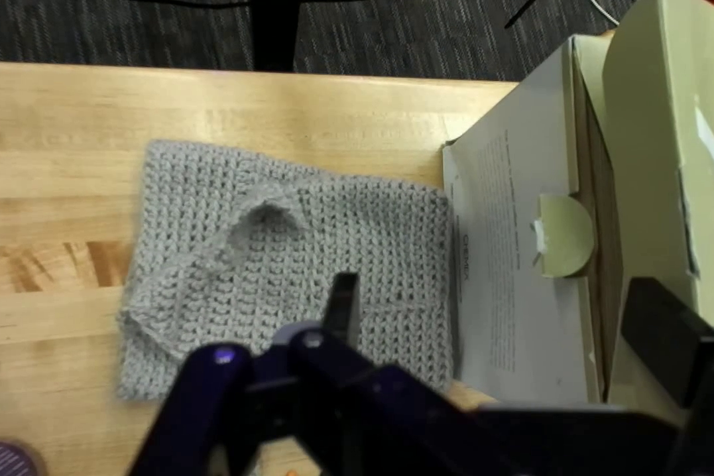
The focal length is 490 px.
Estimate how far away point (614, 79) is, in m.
0.16
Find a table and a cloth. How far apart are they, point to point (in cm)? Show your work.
Table: pixel (79, 107), depth ≈ 28.1 cm
Cloth: pixel (291, 266), depth ≈ 28.2 cm
Gap across the image ≈ 15.3 cm
Depth gap = 28.2 - 28.1 = 0.1 cm
Straight-line distance = sqrt(gap across the image^2 + depth gap^2) = sqrt(15.3^2 + 0.1^2) = 15.3 cm
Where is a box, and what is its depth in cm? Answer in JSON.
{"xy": [510, 252], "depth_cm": 22.8}
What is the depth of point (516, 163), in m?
0.22
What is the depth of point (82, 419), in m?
0.27
